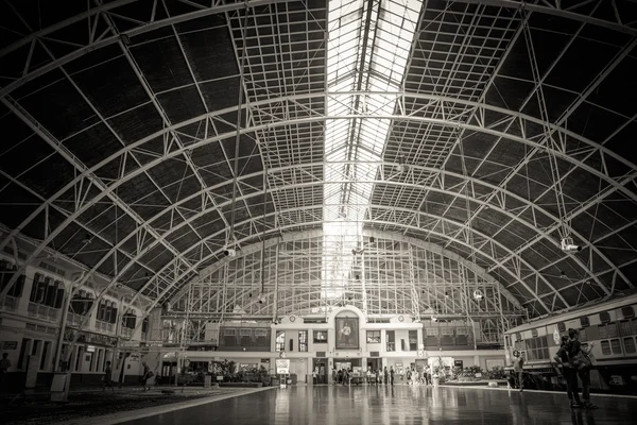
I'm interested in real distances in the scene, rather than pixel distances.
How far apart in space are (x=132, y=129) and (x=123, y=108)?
195cm

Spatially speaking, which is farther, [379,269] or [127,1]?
[379,269]

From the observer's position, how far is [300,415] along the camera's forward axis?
742 centimetres

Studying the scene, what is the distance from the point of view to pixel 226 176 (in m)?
31.0

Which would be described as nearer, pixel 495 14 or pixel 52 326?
pixel 495 14

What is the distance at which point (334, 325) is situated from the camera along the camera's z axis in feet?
148

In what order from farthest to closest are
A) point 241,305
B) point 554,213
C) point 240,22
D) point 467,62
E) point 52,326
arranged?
point 241,305
point 554,213
point 52,326
point 467,62
point 240,22

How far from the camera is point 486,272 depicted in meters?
44.9

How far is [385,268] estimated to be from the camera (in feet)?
151

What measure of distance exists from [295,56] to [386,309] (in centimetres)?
3185

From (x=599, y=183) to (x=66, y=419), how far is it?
2959cm

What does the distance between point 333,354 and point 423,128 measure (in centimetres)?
2712

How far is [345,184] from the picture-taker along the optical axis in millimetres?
40281

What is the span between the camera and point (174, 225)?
1325 inches

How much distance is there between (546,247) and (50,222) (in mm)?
36824

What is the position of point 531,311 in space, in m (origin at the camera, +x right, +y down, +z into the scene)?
(22.22, 10.36, 43.09)

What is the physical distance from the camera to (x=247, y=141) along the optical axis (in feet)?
91.7

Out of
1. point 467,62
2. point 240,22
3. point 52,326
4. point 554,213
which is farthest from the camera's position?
point 554,213

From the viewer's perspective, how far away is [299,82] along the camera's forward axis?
24.0m

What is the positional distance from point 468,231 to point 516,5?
27851 mm

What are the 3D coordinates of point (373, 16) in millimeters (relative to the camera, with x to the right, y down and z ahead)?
(2808, -10061, 21203)

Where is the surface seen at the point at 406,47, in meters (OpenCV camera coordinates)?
(4.68, -8.82, 22.06)

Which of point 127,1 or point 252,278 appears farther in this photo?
point 252,278
